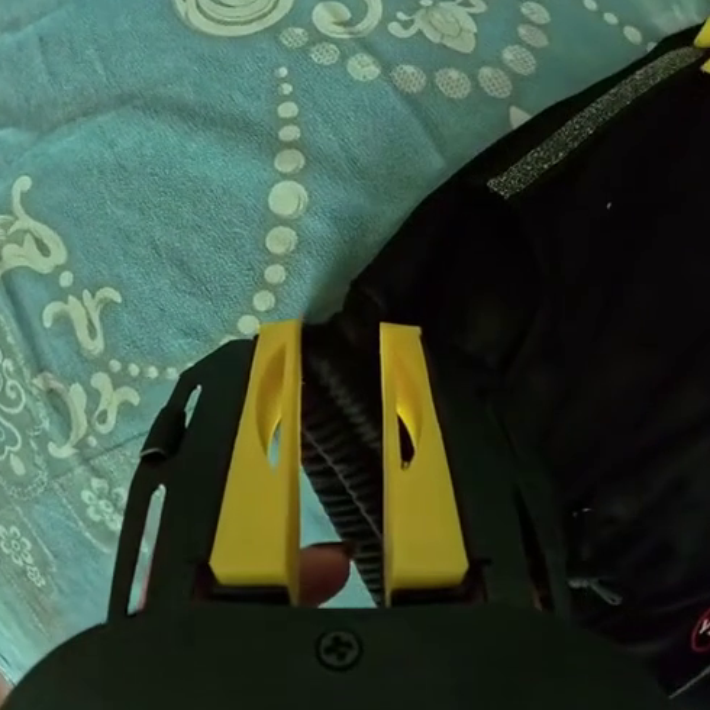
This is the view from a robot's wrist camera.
### How far away does the spot at [528, 71] sit from the point where this was shot (inches)? Tell me briefly.
Looks like 7.6 inches.

### What's the camera depth reading for the spot at [42, 39] (inches)? Answer in a sentence.
I'd estimate 7.2 inches.

### At what distance from the camera does the spot at [78, 248] appear (inches)? Tell me briefly.
Depth: 8.1 inches.

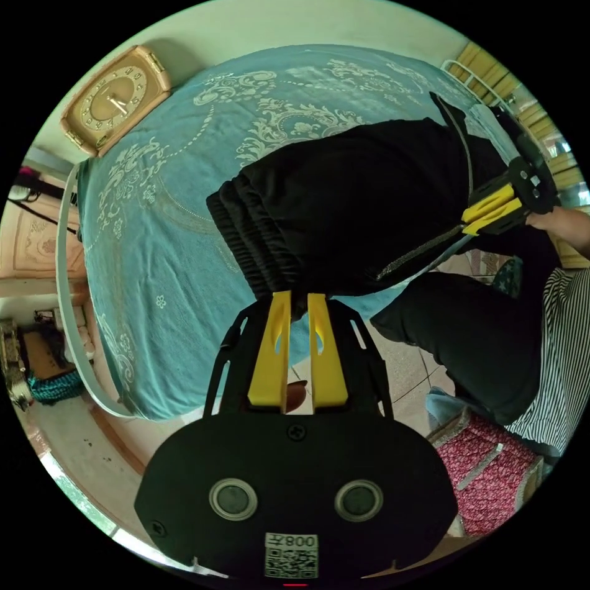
### How far away does the spot at [240, 159] sit from the point where this was shot (inches)? Tell me briefly.
Looks like 10.3 inches.

### What's the camera depth reading for the spot at [315, 170] (inches)? Answer in a sentence.
I'd estimate 8.2 inches.

### At what distance from the camera does the spot at [188, 225] appear (inches)? Tell me briefly.
Depth: 10.4 inches.

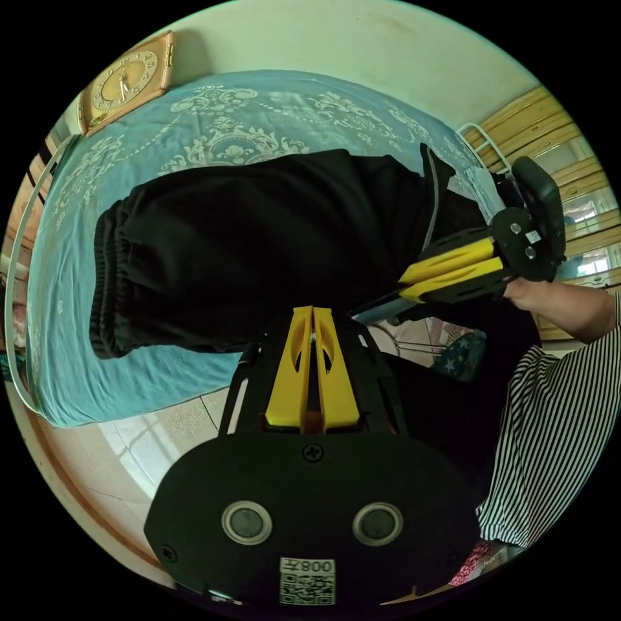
### How far away does the spot at [211, 287] sit from the point where this was shot (inches)? Tell me briefly.
Looks like 6.8 inches.

### What's the camera depth reading for the spot at [352, 215] (inches)? Answer in a sentence.
I'd estimate 9.8 inches.

### At what distance from the camera does the spot at [202, 171] appear (inches)? Tell me briefly.
Depth: 6.8 inches.

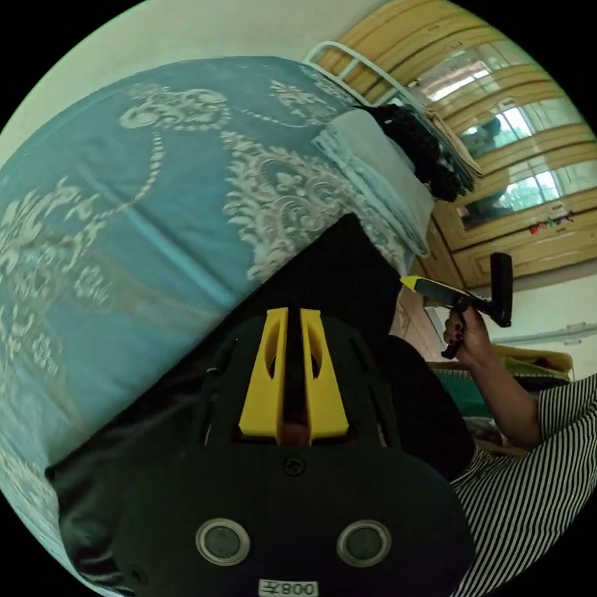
### How far away does the spot at [184, 180] sit from the point where this was shot (inches)? Tell me briefly.
Looks like 9.2 inches.

### What's the camera depth reading for the spot at [172, 336] (inches)? Answer in a sentence.
I'd estimate 7.6 inches.

### At what distance from the camera does the spot at [184, 398] appear (inches)? Tell me briefly.
Depth: 6.5 inches.

